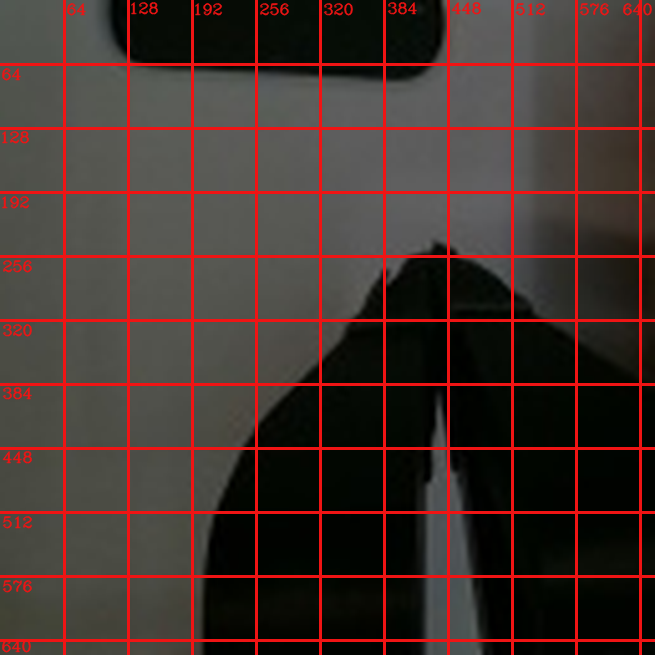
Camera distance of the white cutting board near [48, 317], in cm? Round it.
approx. 19 centimetres

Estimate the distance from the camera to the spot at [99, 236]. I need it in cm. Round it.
approx. 20 centimetres

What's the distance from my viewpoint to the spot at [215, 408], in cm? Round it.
approx. 20 centimetres

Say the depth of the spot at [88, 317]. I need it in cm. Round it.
approx. 20 centimetres

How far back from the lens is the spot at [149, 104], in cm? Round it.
approx. 20 centimetres

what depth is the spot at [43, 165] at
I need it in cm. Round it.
approx. 19 centimetres

